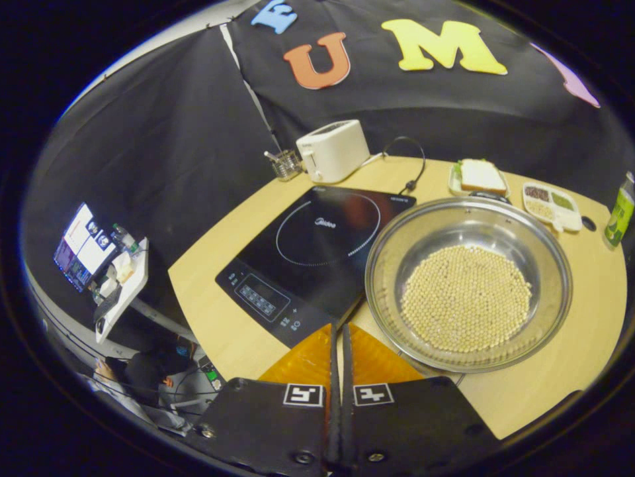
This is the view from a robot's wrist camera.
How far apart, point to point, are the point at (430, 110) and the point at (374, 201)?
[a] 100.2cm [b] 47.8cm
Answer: b
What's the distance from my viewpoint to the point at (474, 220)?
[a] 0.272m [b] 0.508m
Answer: a
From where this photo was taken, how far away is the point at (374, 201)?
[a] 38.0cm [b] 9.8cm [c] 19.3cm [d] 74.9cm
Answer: a
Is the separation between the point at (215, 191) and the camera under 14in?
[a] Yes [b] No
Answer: b
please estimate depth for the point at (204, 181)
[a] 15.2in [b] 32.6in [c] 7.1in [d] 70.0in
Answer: b
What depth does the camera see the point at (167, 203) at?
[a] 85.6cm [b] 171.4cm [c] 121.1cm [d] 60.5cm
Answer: a
